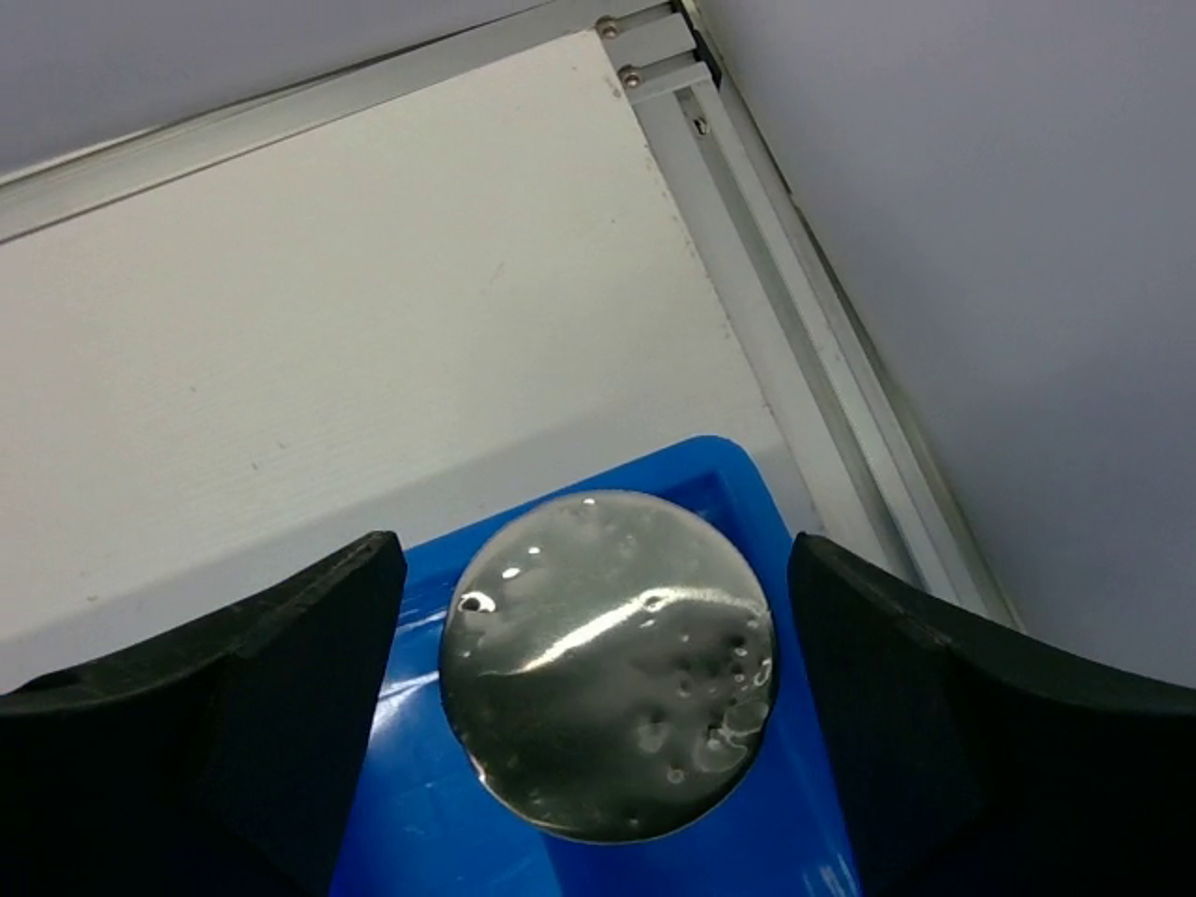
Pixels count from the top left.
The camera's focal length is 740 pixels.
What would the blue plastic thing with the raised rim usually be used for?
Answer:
It looks like a tray or bin, which is normally used for holding or carrying items.
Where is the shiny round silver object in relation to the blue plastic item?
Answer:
The shiny round silver object is in or directly above the blue plastic item, near its corner.
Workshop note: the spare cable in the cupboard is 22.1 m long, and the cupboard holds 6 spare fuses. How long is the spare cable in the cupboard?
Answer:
22.1 m
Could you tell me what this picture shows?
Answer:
Two dark gripper fingers are on either side of a shiny, dented round silver object over a blue plastic container, with a white board edged by metal rails behind it.
Could you tell me the width of the silver-lidded jar at (608, 664) in metres? Leave out the unit.
Answer:
0.055
